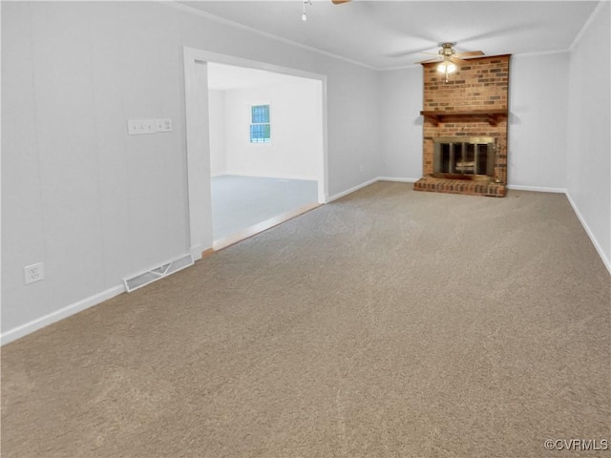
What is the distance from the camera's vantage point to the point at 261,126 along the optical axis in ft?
34.4

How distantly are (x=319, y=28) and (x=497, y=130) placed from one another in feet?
13.3

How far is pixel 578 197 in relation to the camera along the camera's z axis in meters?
5.52

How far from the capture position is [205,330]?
2.67 meters

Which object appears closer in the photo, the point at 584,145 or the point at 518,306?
the point at 518,306

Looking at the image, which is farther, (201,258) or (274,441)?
(201,258)

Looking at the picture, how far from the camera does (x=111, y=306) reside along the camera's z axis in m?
3.06

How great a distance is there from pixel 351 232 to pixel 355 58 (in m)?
3.28

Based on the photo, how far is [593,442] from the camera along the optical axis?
65.9 inches

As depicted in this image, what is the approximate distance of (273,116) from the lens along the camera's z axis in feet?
33.6

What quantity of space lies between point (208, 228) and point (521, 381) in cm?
305

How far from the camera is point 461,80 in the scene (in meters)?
7.55

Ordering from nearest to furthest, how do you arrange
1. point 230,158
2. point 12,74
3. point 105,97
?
point 12,74
point 105,97
point 230,158

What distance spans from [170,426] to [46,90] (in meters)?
2.09

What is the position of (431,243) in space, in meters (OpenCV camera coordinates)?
(1.24, 0.15, 4.41)

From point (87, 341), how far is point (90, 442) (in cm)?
95

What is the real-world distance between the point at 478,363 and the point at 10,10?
3.11 metres

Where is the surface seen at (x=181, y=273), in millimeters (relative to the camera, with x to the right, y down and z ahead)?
(-1021, 367, 3715)

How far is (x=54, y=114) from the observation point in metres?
2.74

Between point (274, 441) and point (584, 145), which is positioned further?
point (584, 145)

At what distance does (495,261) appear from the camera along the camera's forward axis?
12.4 ft

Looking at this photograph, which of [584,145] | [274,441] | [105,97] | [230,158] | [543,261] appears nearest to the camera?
[274,441]

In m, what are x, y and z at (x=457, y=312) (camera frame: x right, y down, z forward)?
(0.96, 0.53, 2.84)
